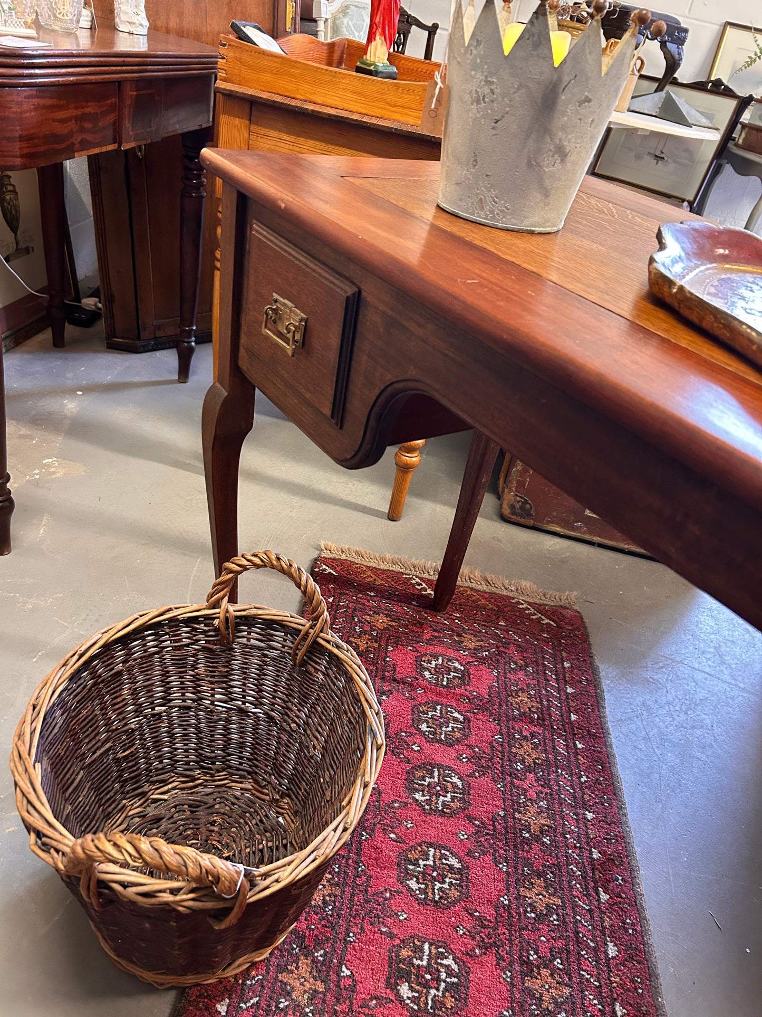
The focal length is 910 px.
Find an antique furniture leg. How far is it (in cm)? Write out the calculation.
Location: (225, 391)
Edges: (232, 190), (232, 602)
Span in the image = 602 − 190 = 412 px
Real span ≈ 58.1 cm
Distance = focal length × real span / span in the image = 910 × 58.1 / 412 = 128.3 cm
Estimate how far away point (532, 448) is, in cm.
83.7
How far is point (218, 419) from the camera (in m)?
1.28
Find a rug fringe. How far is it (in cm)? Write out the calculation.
Location: (464, 577)
Edges: (320, 546), (578, 605)
Span in the image = √((578 − 320)² + (605 − 546)²) = 265 px
Real span ≈ 52.4 cm
Distance = focal length × real span / span in the image = 910 × 52.4 / 265 = 179.9 cm
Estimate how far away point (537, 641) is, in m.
1.68
